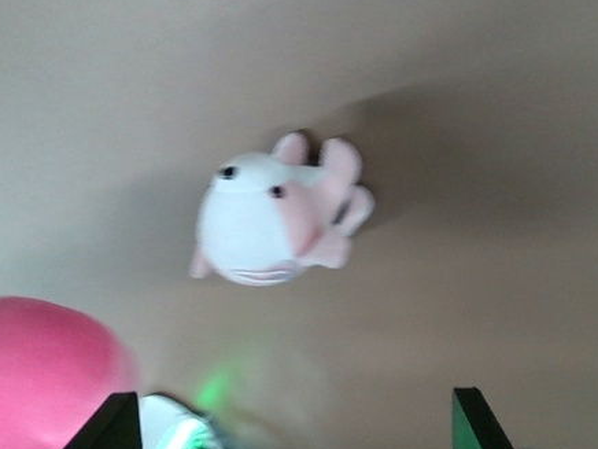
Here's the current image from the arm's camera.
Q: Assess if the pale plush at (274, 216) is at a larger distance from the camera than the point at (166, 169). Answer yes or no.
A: No
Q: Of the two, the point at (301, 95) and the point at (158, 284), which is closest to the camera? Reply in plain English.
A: In this photo, of the point at (301, 95) and the point at (158, 284), the one closer to the camera is the point at (301, 95).
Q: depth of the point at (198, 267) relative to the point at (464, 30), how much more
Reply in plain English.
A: Taking the point at (464, 30) as the reference, the point at (198, 267) is farther away by 9.0 centimetres.
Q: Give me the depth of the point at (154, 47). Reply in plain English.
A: The photo places the point at (154, 47) at a depth of 55.6 centimetres.
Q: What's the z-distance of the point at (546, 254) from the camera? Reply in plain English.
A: Seen from the camera, the point at (546, 254) lies at a depth of 49.0 centimetres.
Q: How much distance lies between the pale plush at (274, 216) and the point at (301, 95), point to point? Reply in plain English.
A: Taking depth into account, the pale plush at (274, 216) and the point at (301, 95) are 14.8 centimetres apart.
